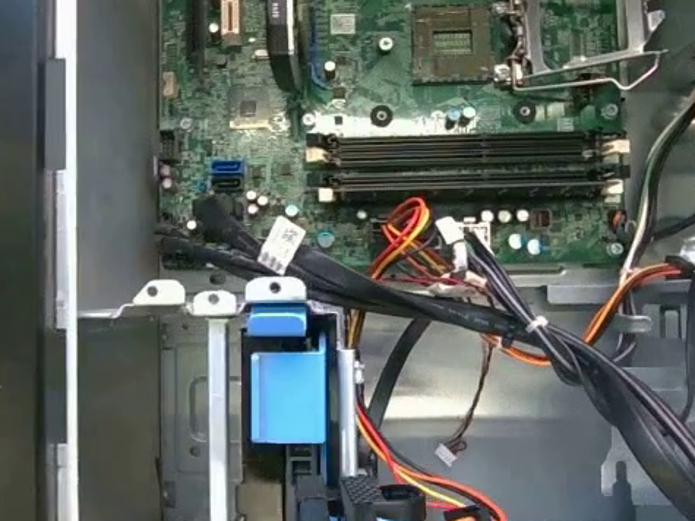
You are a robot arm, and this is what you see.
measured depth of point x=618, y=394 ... 23 cm.
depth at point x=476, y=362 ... 32 cm.
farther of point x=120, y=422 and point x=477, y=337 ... Point x=477, y=337.
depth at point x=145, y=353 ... 29 cm.
